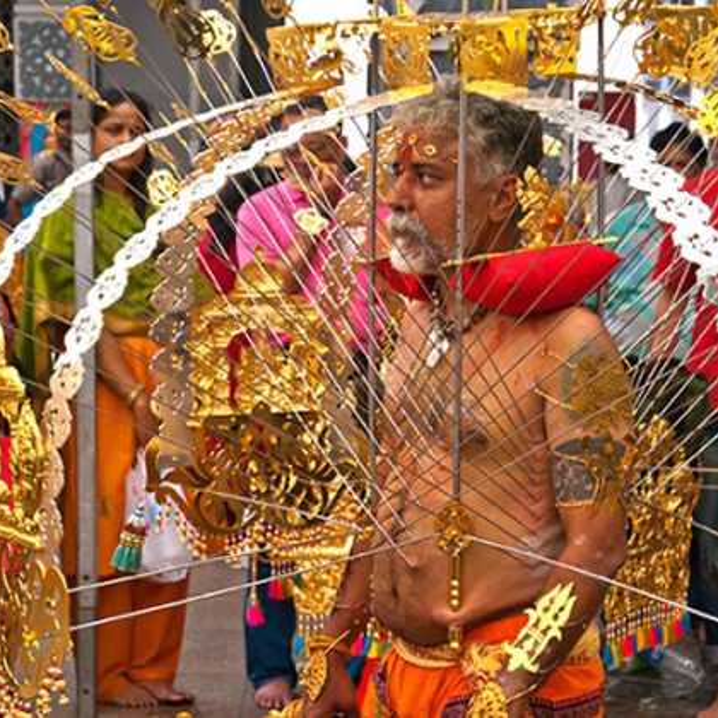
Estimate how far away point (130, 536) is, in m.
3.61
